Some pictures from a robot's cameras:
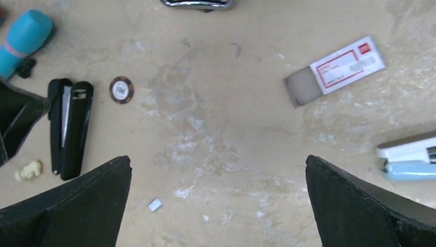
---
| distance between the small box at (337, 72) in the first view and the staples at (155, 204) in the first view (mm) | 303 |
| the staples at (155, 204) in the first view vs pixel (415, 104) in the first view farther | staples at (155, 204) in the first view |
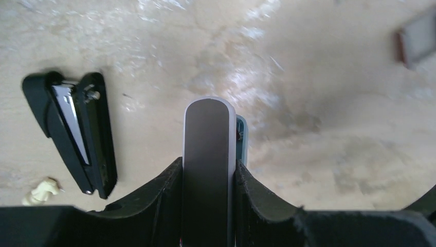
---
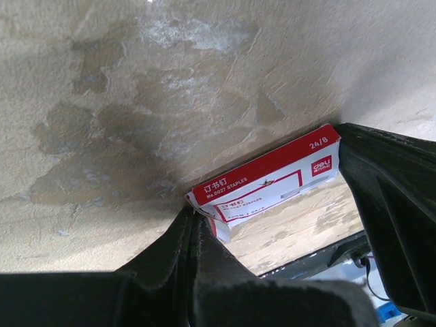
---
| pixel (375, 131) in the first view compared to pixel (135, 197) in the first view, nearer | pixel (375, 131) in the first view |
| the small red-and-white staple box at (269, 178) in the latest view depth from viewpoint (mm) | 131 |
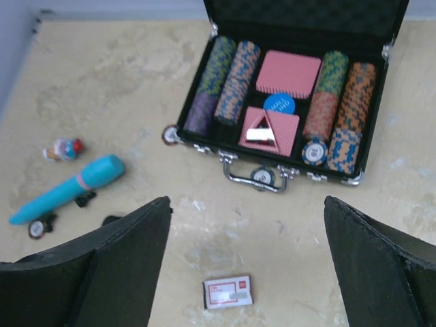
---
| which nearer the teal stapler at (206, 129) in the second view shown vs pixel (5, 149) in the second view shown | teal stapler at (206, 129) in the second view shown |
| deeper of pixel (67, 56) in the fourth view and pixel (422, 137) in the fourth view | pixel (67, 56) in the fourth view |
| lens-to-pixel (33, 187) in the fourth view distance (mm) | 605 |
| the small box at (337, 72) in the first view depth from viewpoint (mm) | 335 |
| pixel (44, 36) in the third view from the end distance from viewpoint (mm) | 197 |
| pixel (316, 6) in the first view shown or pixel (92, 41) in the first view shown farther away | pixel (92, 41) in the first view shown |
